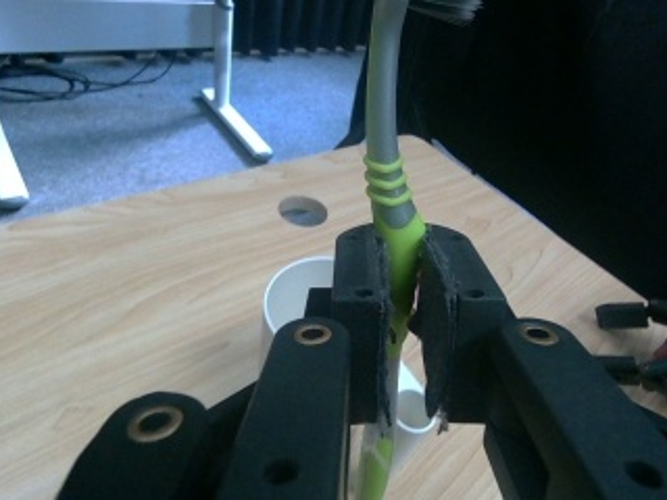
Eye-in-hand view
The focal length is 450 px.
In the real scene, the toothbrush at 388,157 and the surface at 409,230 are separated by 0.7in, point to point.
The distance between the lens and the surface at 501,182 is 53.8in.
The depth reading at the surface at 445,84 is 56.2in.
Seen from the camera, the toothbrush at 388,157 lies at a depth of 3.7in.
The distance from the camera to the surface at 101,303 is 13.1in.
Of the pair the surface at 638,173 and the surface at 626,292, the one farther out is the surface at 638,173.
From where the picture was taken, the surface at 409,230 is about 3.9in away.
